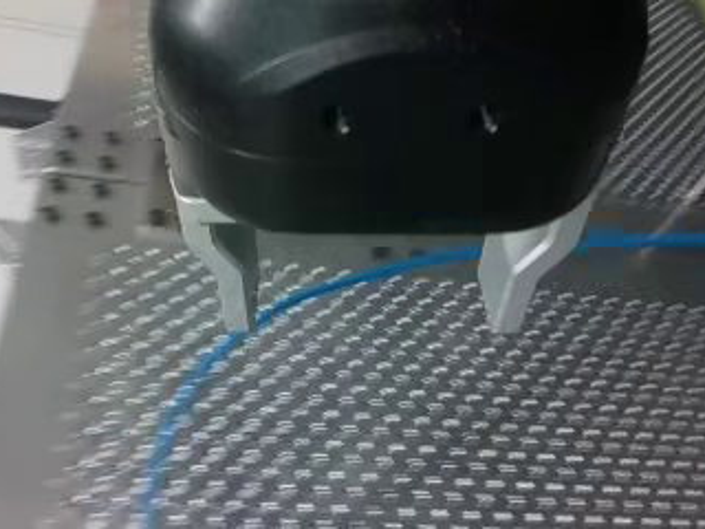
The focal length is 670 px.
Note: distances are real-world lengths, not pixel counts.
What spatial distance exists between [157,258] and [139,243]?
18 mm

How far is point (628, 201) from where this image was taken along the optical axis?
64.7cm

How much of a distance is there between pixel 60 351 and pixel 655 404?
40.7 cm

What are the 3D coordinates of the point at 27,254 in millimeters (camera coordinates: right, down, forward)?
(-218, -7, 441)

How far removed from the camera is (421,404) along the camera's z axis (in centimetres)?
44.0

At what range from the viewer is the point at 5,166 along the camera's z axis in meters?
0.539

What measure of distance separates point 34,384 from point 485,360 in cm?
29.6

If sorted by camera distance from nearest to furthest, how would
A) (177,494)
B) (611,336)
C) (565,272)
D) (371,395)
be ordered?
(177,494) → (371,395) → (611,336) → (565,272)

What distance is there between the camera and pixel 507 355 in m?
0.485

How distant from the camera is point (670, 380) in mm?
508

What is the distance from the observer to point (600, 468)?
1.449 ft

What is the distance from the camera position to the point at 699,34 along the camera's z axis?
37.09 inches

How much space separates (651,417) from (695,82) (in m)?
0.530

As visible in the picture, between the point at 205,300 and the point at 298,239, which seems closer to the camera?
the point at 205,300

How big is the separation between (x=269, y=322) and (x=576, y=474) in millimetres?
222

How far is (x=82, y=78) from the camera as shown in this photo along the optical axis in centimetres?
57.0

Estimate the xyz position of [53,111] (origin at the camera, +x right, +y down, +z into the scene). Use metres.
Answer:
(-0.260, -0.134, 0.580)

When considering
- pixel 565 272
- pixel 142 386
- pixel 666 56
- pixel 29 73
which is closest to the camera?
pixel 142 386

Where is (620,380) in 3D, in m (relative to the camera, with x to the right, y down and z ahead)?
(0.195, 0.084, 0.496)

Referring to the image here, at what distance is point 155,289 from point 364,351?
0.148 m

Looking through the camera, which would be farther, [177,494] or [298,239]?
[298,239]

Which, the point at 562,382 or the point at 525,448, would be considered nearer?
the point at 525,448

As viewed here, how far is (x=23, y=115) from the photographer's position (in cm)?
57.2
